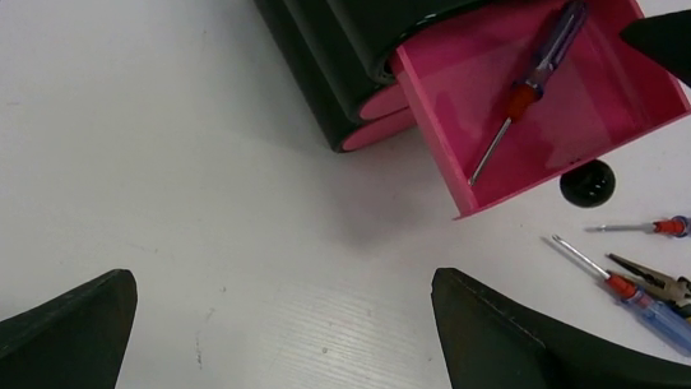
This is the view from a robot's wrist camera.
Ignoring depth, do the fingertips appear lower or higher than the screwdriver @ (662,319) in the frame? Higher
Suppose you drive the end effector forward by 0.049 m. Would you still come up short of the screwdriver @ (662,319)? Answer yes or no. Yes
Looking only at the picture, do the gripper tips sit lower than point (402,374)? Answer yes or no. No
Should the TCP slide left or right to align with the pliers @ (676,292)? Right
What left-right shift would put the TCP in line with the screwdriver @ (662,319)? 315 mm right
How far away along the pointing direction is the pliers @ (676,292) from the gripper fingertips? 146 mm
